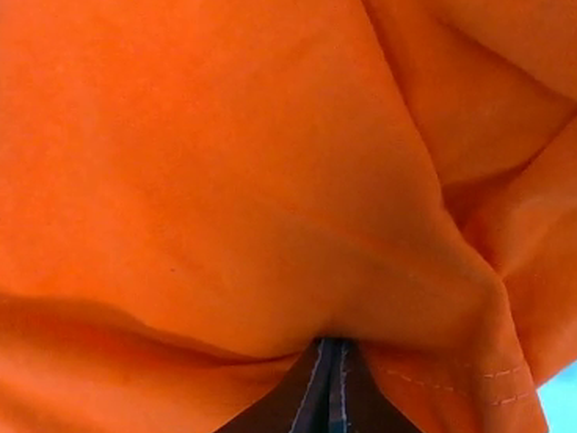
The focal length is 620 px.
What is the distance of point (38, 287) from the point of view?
0.16m

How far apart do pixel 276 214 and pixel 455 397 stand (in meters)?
0.06

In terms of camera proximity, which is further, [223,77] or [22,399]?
[22,399]

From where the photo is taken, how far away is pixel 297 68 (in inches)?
4.85

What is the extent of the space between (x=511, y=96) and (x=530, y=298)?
4.0 cm

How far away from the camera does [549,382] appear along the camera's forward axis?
13.1 cm

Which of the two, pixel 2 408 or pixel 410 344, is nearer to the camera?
pixel 410 344

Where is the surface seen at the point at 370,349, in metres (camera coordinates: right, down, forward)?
(0.019, 0.030, 0.136)

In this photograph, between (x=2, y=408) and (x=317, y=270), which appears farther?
(x=2, y=408)

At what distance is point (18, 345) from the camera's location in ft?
0.53

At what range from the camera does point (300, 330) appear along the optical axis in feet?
0.46

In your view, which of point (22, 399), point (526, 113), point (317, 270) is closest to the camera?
point (526, 113)

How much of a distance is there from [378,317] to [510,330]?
28mm

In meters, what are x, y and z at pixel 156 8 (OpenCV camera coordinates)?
(-0.026, -0.040, 0.129)

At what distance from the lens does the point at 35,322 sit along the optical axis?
6.29 inches

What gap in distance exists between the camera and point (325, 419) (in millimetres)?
95

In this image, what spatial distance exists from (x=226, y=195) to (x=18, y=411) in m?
0.09

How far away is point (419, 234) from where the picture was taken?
0.12m

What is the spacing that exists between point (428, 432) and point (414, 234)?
46 mm

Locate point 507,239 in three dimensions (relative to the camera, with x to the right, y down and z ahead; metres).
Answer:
(0.043, 0.004, 0.117)

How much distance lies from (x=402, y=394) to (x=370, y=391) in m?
0.03

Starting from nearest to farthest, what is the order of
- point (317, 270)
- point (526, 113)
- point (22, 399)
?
1. point (526, 113)
2. point (317, 270)
3. point (22, 399)

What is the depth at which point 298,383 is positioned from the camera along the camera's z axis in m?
0.11
